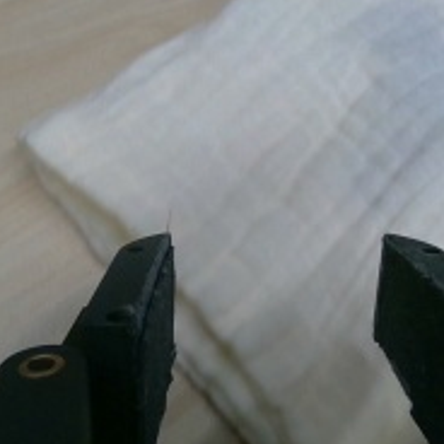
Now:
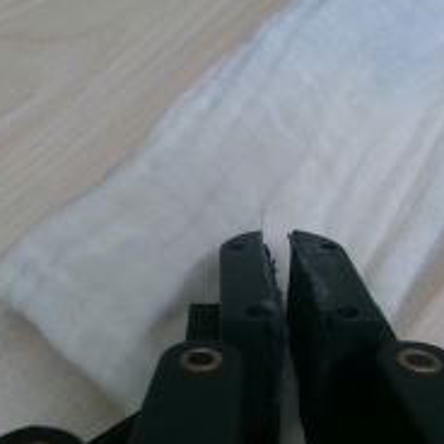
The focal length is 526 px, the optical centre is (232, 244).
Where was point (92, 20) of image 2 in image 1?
[228, 19]
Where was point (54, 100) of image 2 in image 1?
[193, 80]
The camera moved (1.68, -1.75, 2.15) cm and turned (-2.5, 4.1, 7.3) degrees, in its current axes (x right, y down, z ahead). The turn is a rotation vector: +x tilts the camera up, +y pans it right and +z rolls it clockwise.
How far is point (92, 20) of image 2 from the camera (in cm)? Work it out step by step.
Same point in image 1: (228, 19)
Lens distortion: small
With the camera's turn undone = (228, 19) rotated by (2.5, -4.1, -7.3) degrees = (159, -5)
Shift in x = 159 - 92 = 67 px
Pixels from centre = 159 - 232 = -73 px
Depth = (focal length * move right - pixels from centre * move ahead) / shift = (526 * 1.68 - (-73) * 2.15) / 67 = (883.68 - (-156.95)) / 67 = 1040.63 / 67 = 15.5 cm
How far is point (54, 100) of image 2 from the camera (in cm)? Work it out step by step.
Same point in image 1: (193, 80)
Lens distortion: small
With the camera's turn undone = (193, 80) rotated by (2.5, -4.1, -7.3) degrees = (132, 62)
Shift in x = 132 - 54 = 78 px
Pixels from centre = 132 - 232 = -100 px
Depth = (focal length * move right - pixels from centre * move ahead) / shift = (526 * 1.68 - (-100) * 2.15) / 78 = (883.68 - (-215)) / 78 = 1098.68 / 78 = 14.1 cm
